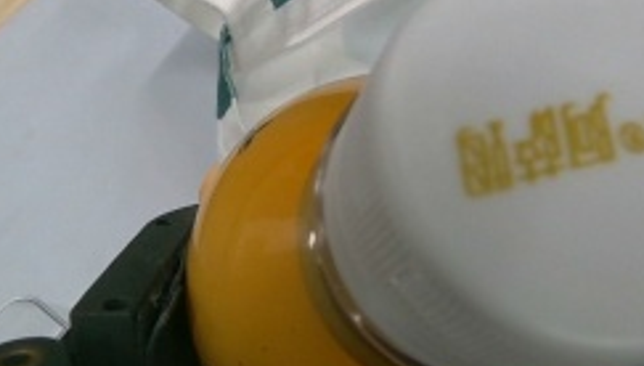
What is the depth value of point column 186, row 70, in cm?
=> I'd estimate 35.9 cm.
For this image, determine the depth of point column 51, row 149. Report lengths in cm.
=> Maybe 34.0 cm.
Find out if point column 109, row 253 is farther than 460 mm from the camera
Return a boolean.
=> false
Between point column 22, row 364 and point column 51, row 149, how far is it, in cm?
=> Approximately 30.3 cm.
